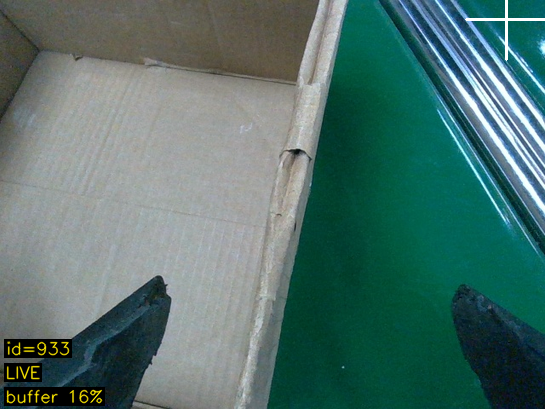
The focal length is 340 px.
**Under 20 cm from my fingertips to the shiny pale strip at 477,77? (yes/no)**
no

